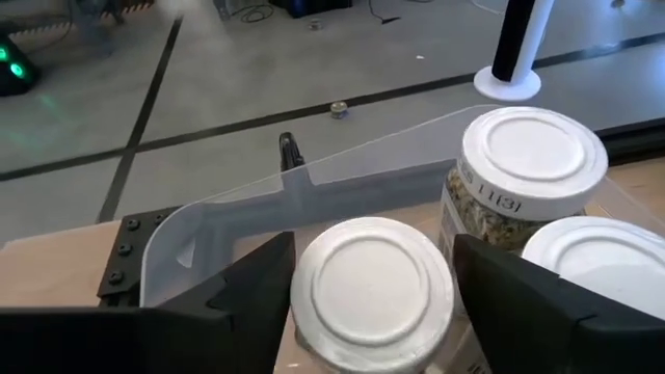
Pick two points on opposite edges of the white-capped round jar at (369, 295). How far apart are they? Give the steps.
True size ≈ 4.2 cm
Edges: (291, 295), (453, 295)
Size in the image = 453 - 291 = 162 px
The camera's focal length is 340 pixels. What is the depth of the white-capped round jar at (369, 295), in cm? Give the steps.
Depth = focal length · true size / size in the image = 340 · 4.2 / 162 = 8.8 cm
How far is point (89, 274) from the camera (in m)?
0.223
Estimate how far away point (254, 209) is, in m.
0.225
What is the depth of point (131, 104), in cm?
199.3
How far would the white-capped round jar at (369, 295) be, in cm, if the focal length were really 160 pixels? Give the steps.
Depth = focal length · true size / size in the image = 160 · 4.2 / 162 = 4.1 cm
